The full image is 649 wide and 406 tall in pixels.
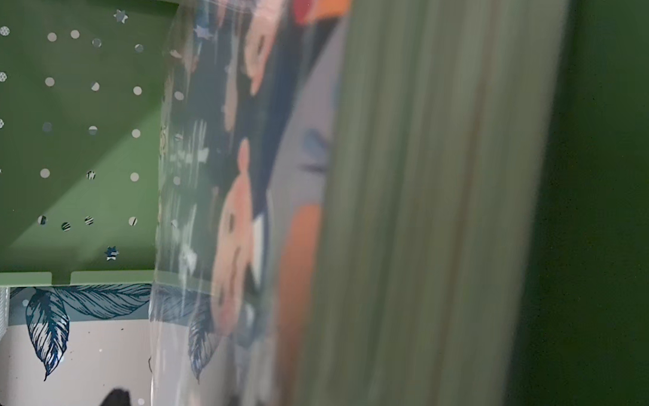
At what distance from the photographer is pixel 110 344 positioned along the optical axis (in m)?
0.62

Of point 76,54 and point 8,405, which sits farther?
point 8,405

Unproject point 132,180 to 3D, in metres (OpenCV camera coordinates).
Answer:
(-0.138, -0.015, 0.267)

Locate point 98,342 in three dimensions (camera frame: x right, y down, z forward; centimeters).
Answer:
(-36.9, 21.5, 60.5)

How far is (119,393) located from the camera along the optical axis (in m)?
0.09

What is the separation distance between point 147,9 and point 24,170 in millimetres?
140

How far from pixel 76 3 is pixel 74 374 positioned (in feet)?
1.86

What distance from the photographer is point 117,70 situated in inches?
10.30

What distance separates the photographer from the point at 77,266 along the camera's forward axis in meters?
0.25

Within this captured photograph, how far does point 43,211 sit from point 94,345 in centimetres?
46.1

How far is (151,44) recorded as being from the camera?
273 mm

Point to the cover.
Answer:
(249,197)

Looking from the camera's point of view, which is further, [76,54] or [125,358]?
[125,358]

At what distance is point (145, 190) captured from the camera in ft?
0.89

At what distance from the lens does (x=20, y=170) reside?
0.758 ft

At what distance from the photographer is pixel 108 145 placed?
0.849ft

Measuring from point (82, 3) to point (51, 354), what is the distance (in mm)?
548

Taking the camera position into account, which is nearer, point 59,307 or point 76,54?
point 76,54
